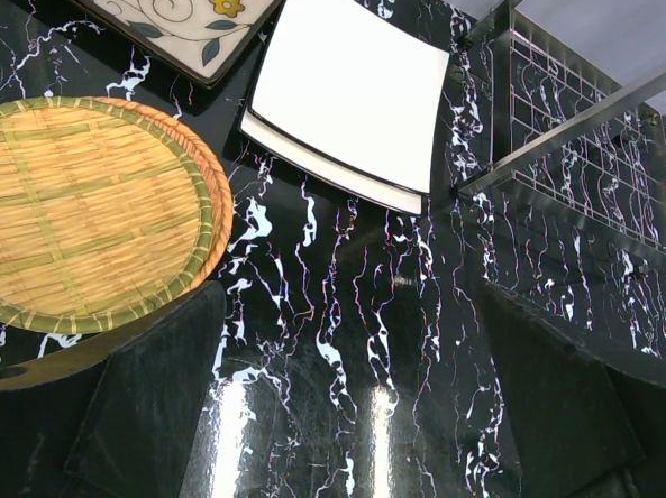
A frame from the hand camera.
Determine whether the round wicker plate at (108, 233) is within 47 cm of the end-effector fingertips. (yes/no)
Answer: yes
